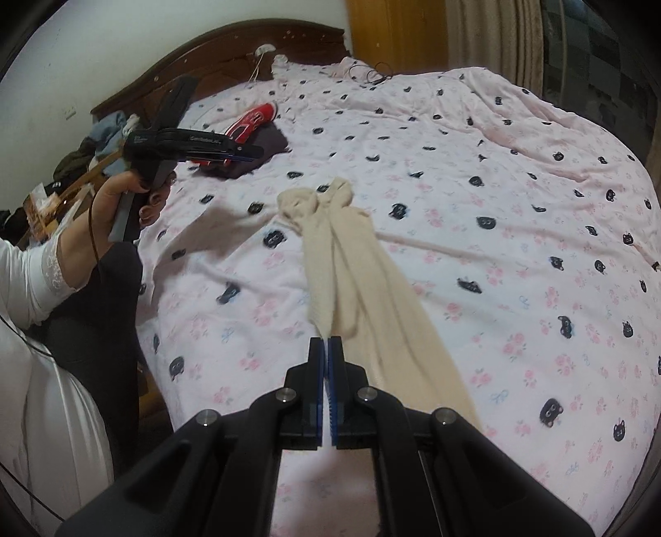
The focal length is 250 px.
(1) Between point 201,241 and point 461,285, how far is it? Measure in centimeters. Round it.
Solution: Just about 39 cm.
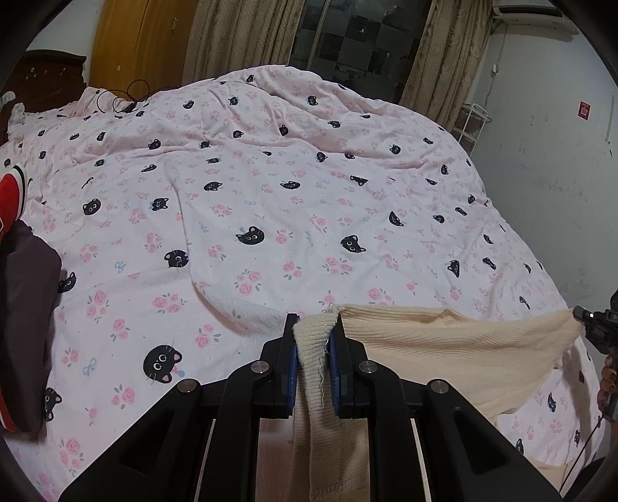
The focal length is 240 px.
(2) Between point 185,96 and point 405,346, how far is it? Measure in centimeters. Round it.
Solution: Just about 76 cm.
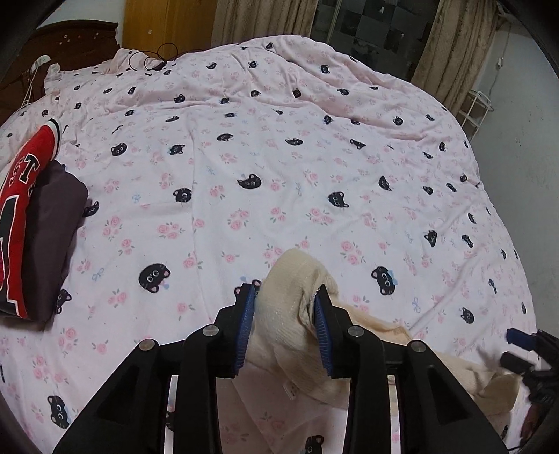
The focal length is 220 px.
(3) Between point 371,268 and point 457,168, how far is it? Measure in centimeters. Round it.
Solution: Just about 56 cm.
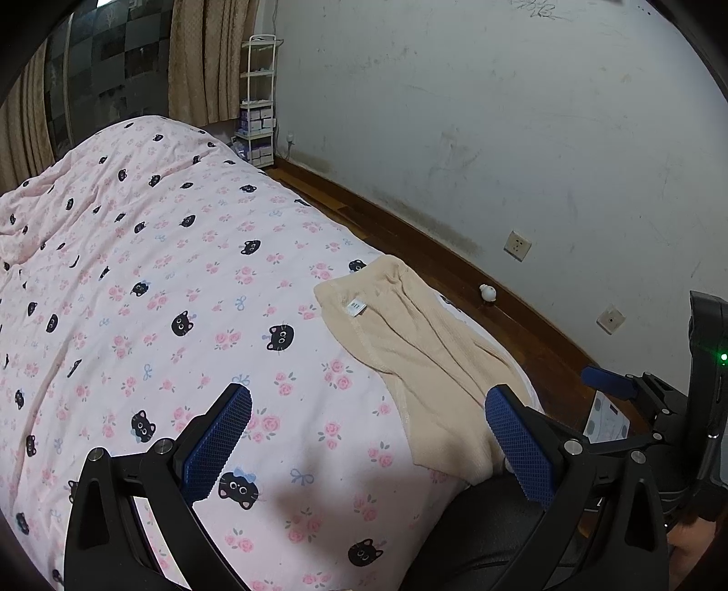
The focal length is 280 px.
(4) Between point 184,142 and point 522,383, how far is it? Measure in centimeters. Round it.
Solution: Just about 93 cm.
